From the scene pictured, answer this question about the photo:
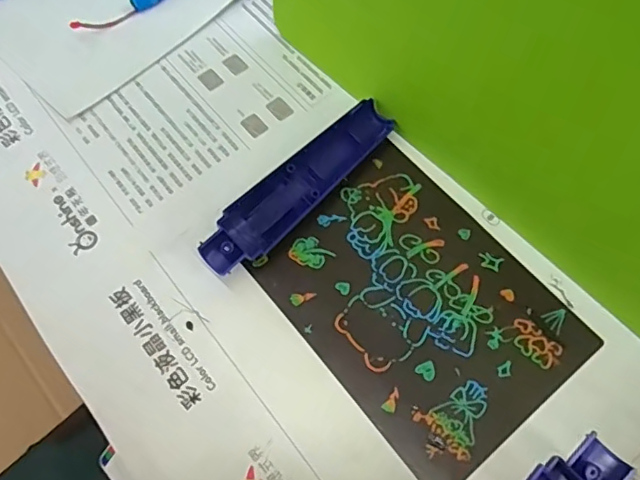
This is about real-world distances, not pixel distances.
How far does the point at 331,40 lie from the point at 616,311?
304mm

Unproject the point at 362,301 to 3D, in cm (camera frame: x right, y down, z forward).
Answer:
(2.8, 4.0, 35.9)

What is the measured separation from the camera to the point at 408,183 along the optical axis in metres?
0.394

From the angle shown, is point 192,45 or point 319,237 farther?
point 192,45

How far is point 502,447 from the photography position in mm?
322

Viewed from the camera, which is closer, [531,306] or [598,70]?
[531,306]

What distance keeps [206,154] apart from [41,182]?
0.391 feet

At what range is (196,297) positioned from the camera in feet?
1.169

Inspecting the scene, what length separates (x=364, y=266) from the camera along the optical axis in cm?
36.9

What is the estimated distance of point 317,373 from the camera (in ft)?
1.105

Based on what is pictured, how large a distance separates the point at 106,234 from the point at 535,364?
296mm

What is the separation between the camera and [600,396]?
1.094ft

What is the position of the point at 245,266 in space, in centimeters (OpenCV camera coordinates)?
(-4.9, 1.8, 36.2)

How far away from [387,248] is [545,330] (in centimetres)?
11.3

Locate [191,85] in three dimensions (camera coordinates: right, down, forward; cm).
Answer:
(-10.2, -12.2, 43.0)

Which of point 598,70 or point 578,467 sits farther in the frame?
point 598,70

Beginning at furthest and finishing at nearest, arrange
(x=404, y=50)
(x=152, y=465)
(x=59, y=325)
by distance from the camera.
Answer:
(x=404, y=50) > (x=59, y=325) > (x=152, y=465)

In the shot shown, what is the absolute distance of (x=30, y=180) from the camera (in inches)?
15.40

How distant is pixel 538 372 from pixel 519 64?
229mm

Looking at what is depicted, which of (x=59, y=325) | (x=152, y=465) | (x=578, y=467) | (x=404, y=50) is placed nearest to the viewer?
(x=578, y=467)

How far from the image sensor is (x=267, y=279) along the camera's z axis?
1.194ft

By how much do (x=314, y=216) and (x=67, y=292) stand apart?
0.172 m

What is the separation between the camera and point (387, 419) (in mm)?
329
